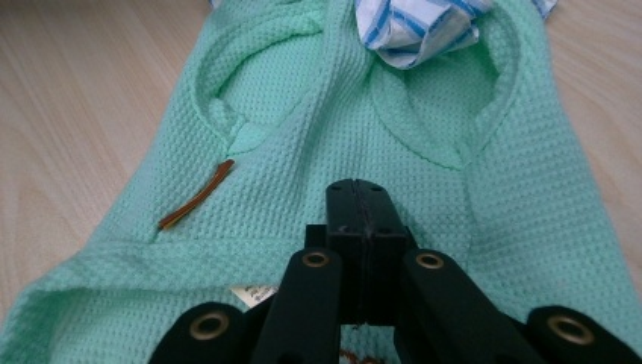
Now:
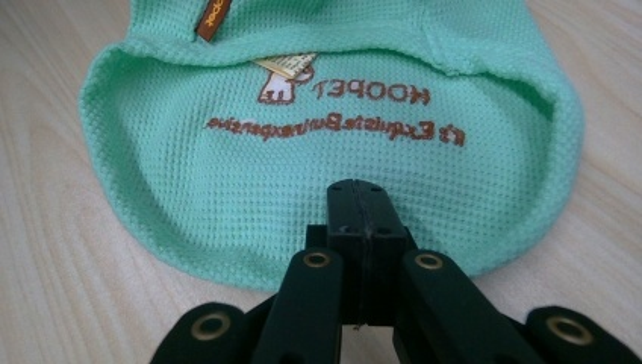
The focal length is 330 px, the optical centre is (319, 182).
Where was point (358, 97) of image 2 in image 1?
moved
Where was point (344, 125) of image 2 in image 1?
hidden
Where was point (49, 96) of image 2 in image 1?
[43, 155]
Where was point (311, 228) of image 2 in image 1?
on the gripper
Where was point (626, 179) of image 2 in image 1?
out of view
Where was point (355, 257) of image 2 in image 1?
on the gripper
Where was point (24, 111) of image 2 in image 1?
[16, 171]
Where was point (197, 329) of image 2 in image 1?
on the gripper
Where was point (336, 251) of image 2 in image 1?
on the gripper
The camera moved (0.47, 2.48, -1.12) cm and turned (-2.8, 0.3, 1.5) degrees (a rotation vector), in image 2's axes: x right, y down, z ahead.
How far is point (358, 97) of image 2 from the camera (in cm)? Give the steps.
Same point in image 1: it moved, so can't triangulate
Depth by eye ≈ 10.8 cm
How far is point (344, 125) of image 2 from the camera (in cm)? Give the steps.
Same point in image 1: hidden, so can't triangulate
Depth by eye ≈ 10.3 cm
